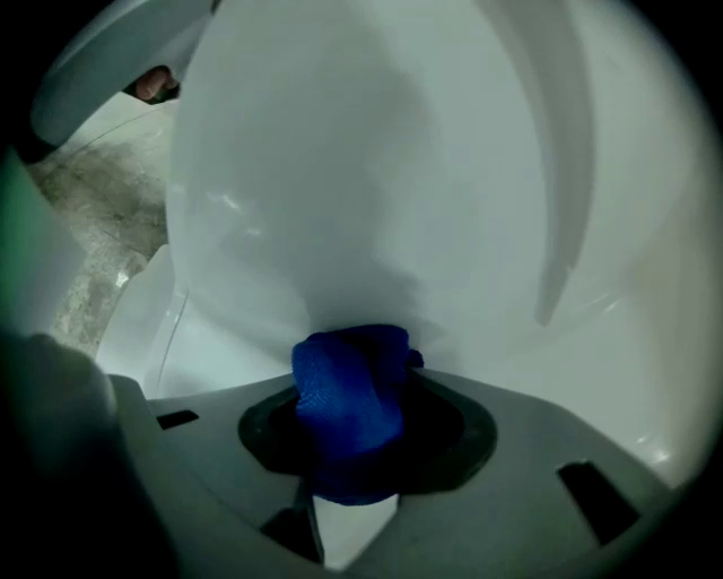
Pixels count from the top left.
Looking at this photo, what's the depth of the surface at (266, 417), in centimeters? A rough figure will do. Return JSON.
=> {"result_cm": 5}
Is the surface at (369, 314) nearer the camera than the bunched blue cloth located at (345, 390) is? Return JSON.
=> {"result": false}
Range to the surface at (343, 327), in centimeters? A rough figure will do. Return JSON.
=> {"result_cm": 9}
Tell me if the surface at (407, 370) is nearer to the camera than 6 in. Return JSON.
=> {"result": true}
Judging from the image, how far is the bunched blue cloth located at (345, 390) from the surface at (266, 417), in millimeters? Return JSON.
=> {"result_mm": 31}
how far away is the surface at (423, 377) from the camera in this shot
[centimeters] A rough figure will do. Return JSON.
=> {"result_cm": 8}
